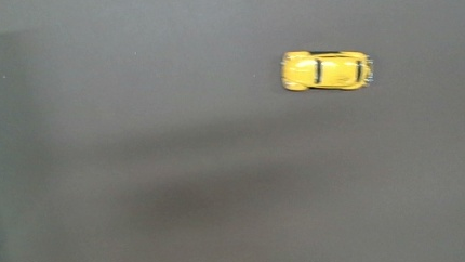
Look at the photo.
If the yellow beetle car were pushed directly away from the centre of the photo, which way would it move in the image, left or right?
A. left
B. right
Answer: B. right
Would a gripper starting at the right edge of the image have less or more risk of hitting the yellow beetle car than one at the left edge?
A. more
B. less
Answer: A. more
